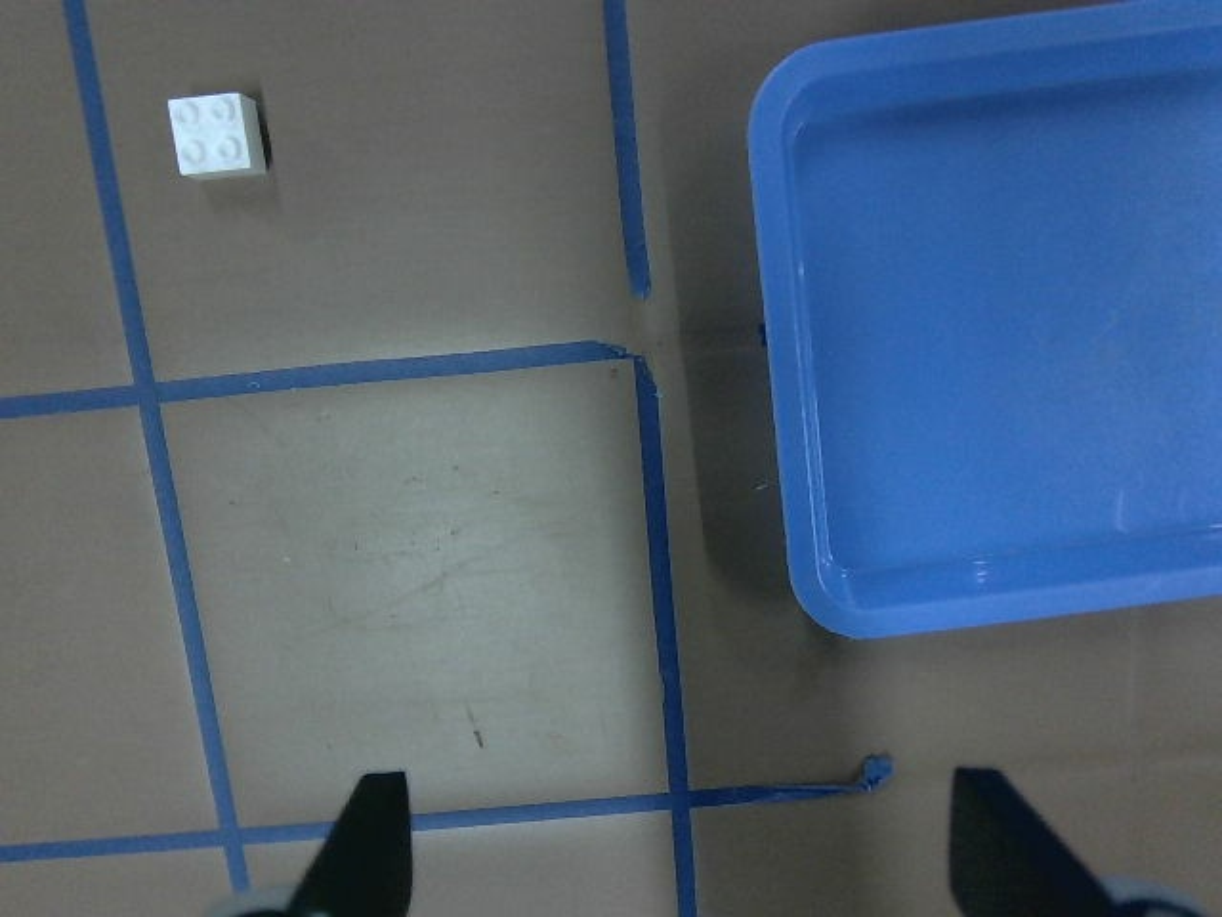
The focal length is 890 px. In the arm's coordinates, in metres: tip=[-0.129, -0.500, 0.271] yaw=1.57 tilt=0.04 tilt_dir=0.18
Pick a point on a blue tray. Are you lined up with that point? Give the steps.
Blue tray: pixel (990, 195)
Where the gripper would land: (641, 492)
Error right in the image ≈ 0.163 m
Error up in the image ≈ 0.137 m
Image right, in the arm's axes = (cos(yaw), sin(yaw)) = (cos(1.57), sin(1.57)) = (0.001, 1.000)
Image up, in the arm's axes = (-sin(yaw), cos(yaw)) = (-1.000, 0.001)
Move = error right * image right + error up * image up = 0.163 * (0.001, 1.000) + 0.137 * (-1.000, 0.001) = (-0.137, 0.163) m
Target = tip + move = (-0.129, -0.500) + (-0.137, 0.163) = (-0.266, -0.337) m
Distance to move = sqrt((-0.137)^2 + 0.163^2) = 0.213 m
Lined up (within 0.02 m)? 0.213 >= 0.02, so no
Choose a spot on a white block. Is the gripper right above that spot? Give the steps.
White block: pixel (218, 144)
Where the gripper would land: (641, 492)
Error right in the image ≈ -0.182 m
Error up in the image ≈ 0.164 m
Image right, in the arm's axes = (cos(yaw), sin(yaw)) = (cos(1.57), sin(1.57)) = (0.001, 1.000)
Image up, in the arm's axes = (-sin(yaw), cos(yaw)) = (-1.000, 0.001)
Move = error right * image right + error up * image up = -0.182 * (0.001, 1.000) + 0.164 * (-1.000, 0.001) = (-0.164, -0.182) m
Target = tip + move = (-0.129, -0.500) + (-0.164, -0.182) = (-0.293, -0.682) m
Distance to move = sqrt((-0.164)^2 + (-0.182)^2) = 0.245 m
Lined up (within 0.02 m)? 0.245 >= 0.02, so no
